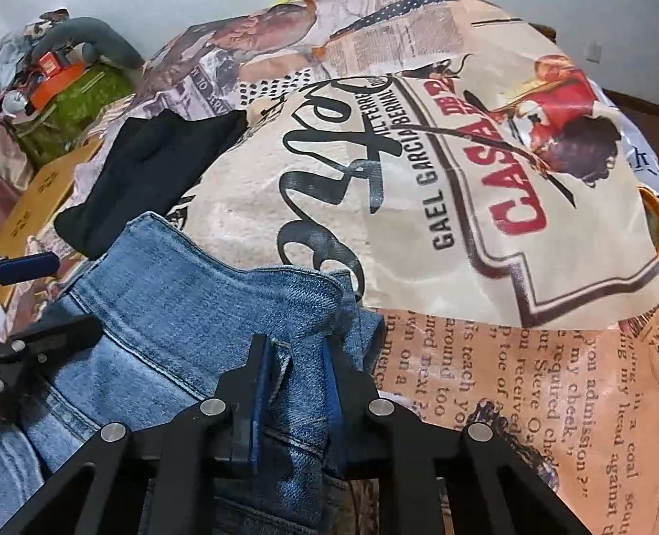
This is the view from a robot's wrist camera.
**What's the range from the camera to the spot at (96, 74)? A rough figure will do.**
roughly 103 cm

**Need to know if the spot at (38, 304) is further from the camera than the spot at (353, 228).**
yes

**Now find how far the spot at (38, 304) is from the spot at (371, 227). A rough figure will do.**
roughly 42 cm

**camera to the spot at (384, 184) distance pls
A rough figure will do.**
roughly 19 cm

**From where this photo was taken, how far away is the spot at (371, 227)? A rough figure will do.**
roughly 19 cm

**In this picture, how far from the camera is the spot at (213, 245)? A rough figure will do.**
roughly 20 cm

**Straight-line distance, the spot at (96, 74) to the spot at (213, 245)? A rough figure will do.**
roughly 159 cm

